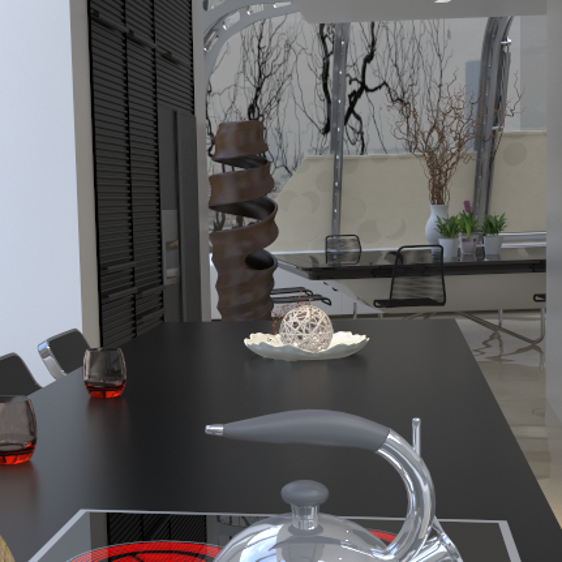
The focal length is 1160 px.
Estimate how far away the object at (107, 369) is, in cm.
256.9
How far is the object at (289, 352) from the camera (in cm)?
315.1
